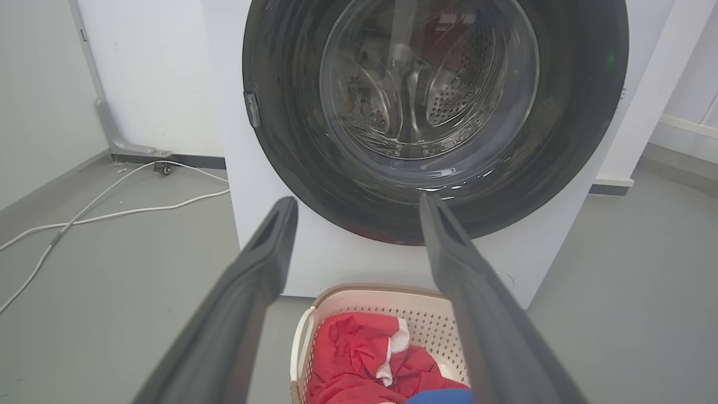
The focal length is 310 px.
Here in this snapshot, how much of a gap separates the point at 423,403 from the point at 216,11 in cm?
55.6

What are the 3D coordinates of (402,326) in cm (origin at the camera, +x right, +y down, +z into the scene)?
(7.4, 21.3, 54.0)

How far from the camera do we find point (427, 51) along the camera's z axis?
42.6cm

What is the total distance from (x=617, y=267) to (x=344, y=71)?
93.0cm

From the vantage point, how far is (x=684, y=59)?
34.72 inches

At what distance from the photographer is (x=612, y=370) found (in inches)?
23.46

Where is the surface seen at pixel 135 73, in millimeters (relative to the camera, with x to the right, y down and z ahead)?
(-742, -426, 1012)

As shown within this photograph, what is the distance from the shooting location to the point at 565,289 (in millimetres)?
771

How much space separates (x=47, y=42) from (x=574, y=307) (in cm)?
158.2

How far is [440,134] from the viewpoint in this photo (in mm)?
511

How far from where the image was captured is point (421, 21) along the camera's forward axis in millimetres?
398

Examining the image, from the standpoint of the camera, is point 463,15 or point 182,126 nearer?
point 463,15

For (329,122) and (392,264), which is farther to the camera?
(392,264)

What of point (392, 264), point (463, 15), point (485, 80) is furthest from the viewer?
point (392, 264)

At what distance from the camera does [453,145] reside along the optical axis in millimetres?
519

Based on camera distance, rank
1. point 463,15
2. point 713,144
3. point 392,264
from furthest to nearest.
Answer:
1. point 713,144
2. point 392,264
3. point 463,15

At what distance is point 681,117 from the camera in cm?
131.3

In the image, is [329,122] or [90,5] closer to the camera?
[329,122]

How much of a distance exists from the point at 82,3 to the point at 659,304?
184.0 centimetres

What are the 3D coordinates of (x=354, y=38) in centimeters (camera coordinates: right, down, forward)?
(-0.6, -22.7, 41.7)

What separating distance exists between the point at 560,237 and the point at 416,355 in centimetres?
33.9

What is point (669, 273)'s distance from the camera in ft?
2.672

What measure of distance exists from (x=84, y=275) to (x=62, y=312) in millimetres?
108
